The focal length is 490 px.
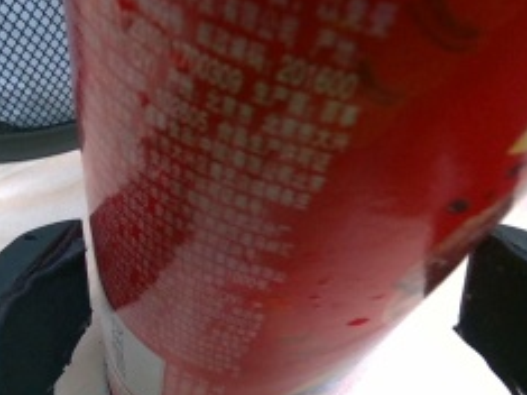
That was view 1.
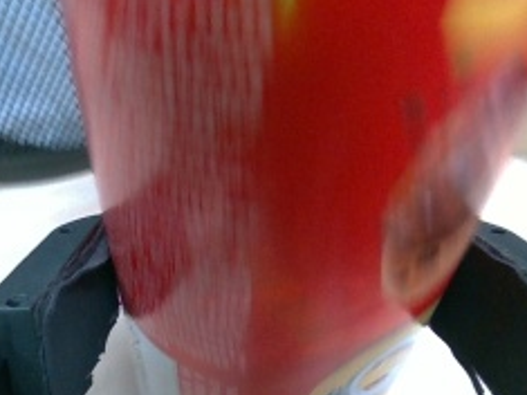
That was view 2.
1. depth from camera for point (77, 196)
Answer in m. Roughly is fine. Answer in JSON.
{"answer_m": 0.21}
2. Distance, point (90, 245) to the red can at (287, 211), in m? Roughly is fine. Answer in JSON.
{"answer_m": 0.04}
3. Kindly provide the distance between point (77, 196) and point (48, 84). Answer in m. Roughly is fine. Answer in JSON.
{"answer_m": 0.05}
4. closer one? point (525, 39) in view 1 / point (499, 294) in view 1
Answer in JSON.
{"answer": "point (525, 39) in view 1"}
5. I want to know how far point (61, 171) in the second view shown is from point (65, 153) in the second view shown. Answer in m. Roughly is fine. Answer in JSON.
{"answer_m": 0.01}
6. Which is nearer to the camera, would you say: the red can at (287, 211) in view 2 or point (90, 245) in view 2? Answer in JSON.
{"answer": "red can at (287, 211) in view 2"}
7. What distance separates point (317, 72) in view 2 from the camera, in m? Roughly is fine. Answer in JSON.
{"answer_m": 0.06}
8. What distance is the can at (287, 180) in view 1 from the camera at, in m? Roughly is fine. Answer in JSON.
{"answer_m": 0.05}
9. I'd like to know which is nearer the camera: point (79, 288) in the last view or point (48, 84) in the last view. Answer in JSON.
{"answer": "point (79, 288) in the last view"}
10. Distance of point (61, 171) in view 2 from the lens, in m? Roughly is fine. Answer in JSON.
{"answer_m": 0.21}
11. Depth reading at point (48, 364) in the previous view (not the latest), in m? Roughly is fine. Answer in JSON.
{"answer_m": 0.08}
